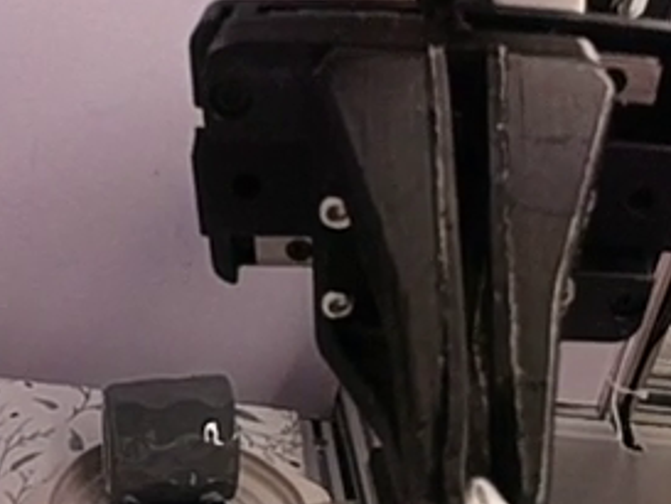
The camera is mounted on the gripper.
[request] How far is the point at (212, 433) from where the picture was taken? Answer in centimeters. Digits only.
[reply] 54.7
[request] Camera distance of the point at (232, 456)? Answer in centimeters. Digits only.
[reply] 54.8
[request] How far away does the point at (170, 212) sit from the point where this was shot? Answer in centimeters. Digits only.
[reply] 72.0
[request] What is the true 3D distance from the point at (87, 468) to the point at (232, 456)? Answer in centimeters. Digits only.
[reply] 12.4
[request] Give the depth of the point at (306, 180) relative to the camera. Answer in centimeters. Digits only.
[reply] 16.2
